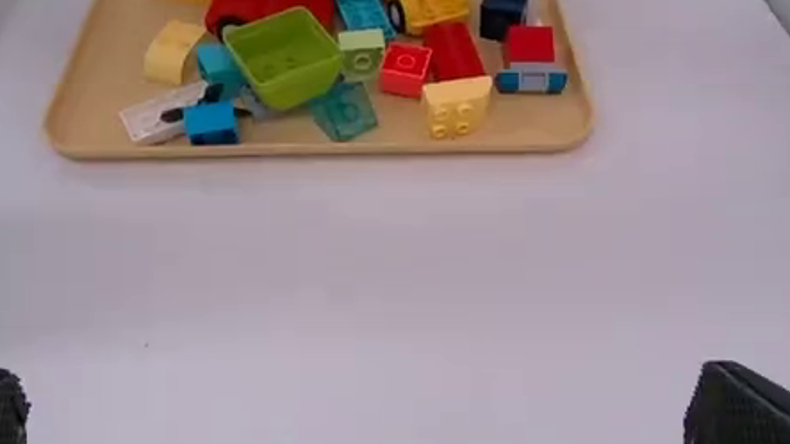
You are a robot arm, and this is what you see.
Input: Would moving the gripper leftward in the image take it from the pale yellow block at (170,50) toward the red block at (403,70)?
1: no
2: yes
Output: 1
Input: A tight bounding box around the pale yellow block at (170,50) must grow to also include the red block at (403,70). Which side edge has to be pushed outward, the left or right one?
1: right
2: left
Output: 1
